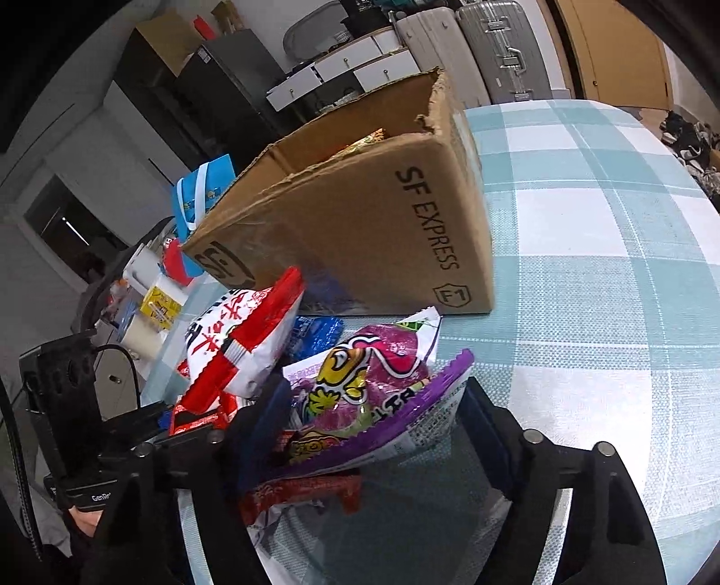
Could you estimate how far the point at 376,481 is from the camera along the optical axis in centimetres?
13.5

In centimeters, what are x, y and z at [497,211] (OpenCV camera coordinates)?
(10.6, -8.5, 20.6)

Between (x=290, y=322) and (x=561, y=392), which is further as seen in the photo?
(x=290, y=322)

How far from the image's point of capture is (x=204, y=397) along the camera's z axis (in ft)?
0.372

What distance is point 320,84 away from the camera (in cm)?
134.4

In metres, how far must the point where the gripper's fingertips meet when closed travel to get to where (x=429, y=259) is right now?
0.067

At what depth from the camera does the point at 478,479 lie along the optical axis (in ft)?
0.366

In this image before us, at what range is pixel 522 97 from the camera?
105.0 centimetres

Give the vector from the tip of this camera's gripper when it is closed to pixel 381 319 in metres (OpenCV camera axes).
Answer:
(0.005, -0.031, 0.064)

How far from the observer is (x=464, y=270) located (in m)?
0.130

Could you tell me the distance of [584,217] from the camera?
0.159 m

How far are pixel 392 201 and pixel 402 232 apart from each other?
0.058ft

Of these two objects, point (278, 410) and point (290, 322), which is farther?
point (290, 322)

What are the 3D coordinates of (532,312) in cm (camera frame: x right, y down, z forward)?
(9.6, 0.0, 14.7)

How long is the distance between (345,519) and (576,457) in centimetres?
12.8

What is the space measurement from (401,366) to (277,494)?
7.9 cm

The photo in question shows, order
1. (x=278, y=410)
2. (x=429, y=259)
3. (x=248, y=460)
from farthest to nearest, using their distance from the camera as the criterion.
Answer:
(x=429, y=259)
(x=278, y=410)
(x=248, y=460)

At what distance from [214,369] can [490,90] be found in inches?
71.81

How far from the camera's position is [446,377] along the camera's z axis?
96mm

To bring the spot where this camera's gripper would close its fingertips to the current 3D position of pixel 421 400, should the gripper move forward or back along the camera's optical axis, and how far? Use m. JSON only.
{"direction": "back", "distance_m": 0.038}

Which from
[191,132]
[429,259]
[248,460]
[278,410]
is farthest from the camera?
[191,132]

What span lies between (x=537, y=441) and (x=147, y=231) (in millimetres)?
3895

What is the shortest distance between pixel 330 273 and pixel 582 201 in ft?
0.696

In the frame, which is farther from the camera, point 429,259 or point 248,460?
point 429,259

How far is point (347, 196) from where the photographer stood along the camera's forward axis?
0.110m

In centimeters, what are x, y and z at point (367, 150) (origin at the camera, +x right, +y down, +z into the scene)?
(-0.2, -6.0, 9.0)

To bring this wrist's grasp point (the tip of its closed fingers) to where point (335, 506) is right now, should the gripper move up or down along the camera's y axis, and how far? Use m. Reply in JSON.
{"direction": "down", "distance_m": 0.079}
